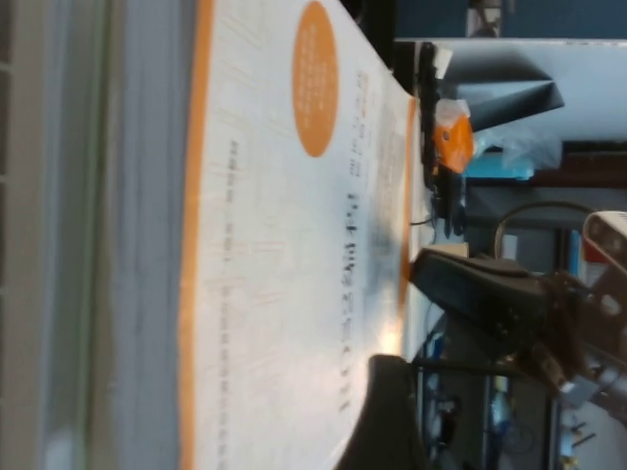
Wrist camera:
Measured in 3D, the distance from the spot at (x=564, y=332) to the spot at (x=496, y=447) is one hundred thirty-two inches.
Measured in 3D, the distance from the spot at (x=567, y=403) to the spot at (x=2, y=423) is eleven inches.
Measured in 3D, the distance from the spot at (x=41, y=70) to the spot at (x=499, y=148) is eighty-three inches.
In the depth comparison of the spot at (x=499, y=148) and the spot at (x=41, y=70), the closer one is the spot at (x=41, y=70).
